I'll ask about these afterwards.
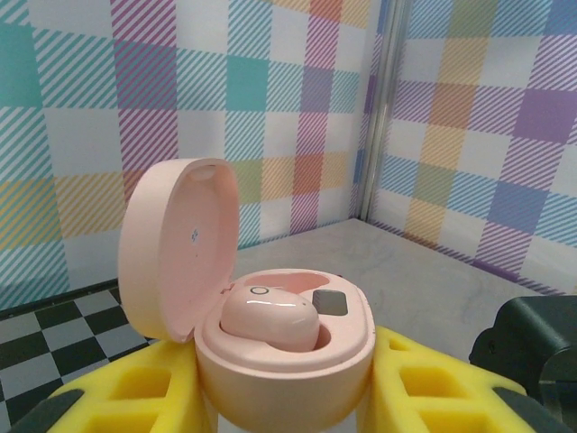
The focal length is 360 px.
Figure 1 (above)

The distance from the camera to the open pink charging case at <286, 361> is 2.4 inches.
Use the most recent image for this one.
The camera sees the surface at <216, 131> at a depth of 23.6 inches.
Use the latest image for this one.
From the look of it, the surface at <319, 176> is 32.2 inches from the camera.
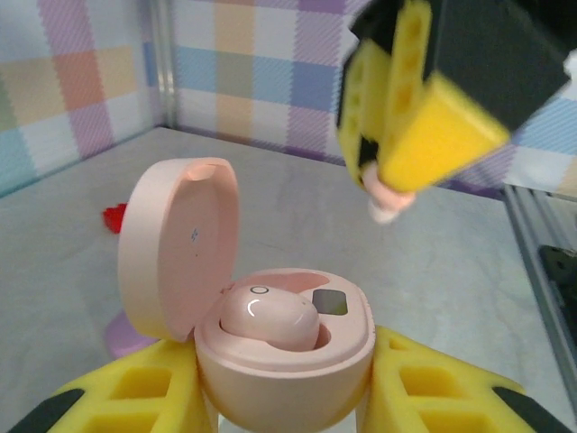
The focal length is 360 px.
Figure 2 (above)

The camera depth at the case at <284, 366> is 2.4 inches.
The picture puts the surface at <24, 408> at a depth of 10.4 inches.
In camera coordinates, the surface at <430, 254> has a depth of 18.2 inches.
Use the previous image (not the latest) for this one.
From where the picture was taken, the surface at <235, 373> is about 2.4 inches away.
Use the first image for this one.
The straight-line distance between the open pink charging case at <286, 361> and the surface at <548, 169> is 30.4 inches.
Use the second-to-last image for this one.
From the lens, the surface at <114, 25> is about 17.9 inches away.
